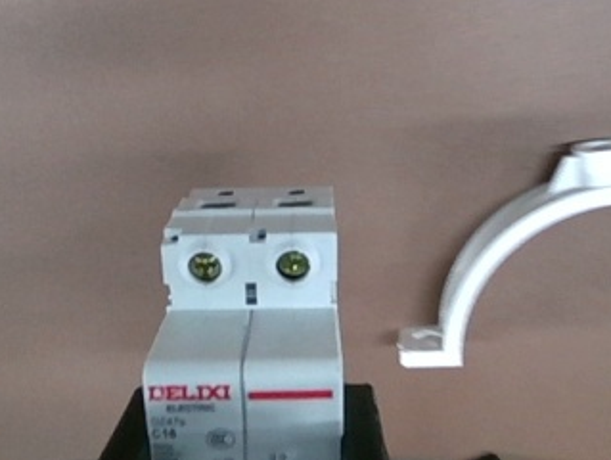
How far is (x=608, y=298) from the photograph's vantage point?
275 mm

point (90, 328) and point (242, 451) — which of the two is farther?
point (90, 328)

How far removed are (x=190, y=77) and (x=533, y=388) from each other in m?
0.175

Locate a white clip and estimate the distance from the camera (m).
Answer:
[610, 183], 0.244 m

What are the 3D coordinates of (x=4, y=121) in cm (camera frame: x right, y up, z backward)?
(-11.3, 4.1, -27.5)

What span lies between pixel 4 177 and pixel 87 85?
0.169ft

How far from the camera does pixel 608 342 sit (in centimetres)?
28.2

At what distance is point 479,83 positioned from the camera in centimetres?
25.2

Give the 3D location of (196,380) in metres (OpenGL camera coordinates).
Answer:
(-0.020, -0.027, -0.137)

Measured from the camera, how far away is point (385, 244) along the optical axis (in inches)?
10.90

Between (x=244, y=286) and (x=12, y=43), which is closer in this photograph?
(x=244, y=286)

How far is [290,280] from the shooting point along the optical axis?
0.154 metres

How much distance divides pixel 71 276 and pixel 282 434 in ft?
0.595

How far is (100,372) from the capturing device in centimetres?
31.1

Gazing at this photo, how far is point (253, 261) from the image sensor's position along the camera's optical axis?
0.153 m

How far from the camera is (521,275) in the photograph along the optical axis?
276mm

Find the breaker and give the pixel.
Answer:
(249, 363)

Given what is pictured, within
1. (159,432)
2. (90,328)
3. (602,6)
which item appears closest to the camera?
(159,432)

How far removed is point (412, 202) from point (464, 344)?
0.061 metres
